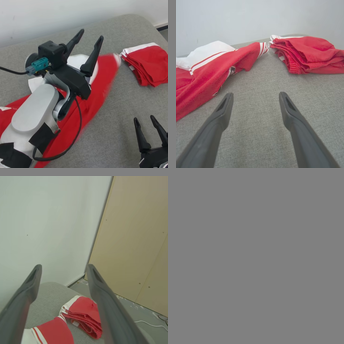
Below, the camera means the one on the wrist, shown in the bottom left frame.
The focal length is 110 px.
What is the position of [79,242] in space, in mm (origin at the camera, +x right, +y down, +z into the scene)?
(-42, -150, 969)

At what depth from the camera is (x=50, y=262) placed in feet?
2.30

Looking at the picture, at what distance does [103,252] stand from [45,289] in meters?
0.88

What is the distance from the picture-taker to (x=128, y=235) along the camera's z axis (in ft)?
3.70

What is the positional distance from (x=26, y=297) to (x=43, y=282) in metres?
0.68

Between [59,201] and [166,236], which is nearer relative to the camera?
[59,201]

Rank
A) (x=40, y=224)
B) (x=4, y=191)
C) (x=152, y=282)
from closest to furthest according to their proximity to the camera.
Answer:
(x=4, y=191)
(x=40, y=224)
(x=152, y=282)

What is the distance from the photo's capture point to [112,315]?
0.07 meters

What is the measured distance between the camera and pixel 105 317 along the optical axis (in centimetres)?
6.8

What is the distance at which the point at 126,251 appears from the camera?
1157 millimetres

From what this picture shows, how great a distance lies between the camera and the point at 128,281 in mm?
1196

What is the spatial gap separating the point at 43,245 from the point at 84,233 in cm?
49.4

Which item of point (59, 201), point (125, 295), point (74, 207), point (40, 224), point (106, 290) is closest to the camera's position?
point (106, 290)

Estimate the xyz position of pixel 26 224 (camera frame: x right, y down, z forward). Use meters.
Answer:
(-0.249, -0.156, 0.461)

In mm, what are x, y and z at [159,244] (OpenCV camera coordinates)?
(627, -129, 1060)

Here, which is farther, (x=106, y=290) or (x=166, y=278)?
(x=166, y=278)

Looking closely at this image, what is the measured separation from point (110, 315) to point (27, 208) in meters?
0.52

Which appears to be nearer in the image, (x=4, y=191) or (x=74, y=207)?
(x=4, y=191)

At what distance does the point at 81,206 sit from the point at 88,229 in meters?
0.25

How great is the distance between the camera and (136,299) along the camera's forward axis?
119.7cm

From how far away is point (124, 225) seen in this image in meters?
1.13

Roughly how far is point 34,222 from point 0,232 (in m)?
0.17

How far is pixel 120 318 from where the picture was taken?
0.205 ft
